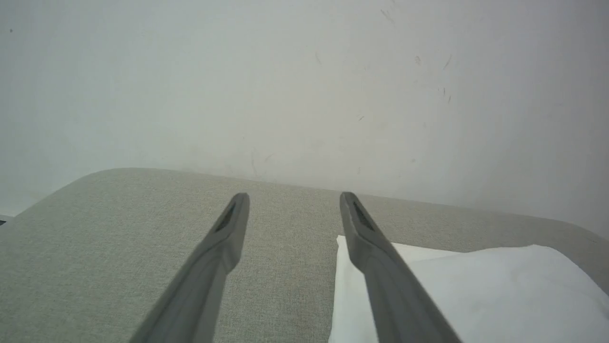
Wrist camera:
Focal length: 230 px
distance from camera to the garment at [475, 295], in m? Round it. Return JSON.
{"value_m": 0.23}
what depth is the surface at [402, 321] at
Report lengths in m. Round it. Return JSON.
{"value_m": 0.06}
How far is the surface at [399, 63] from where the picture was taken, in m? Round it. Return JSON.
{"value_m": 0.47}
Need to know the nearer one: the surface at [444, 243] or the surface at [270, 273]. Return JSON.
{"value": "surface at [270, 273]"}
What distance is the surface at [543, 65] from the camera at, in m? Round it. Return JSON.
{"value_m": 0.47}
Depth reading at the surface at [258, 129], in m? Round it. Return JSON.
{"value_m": 0.54}
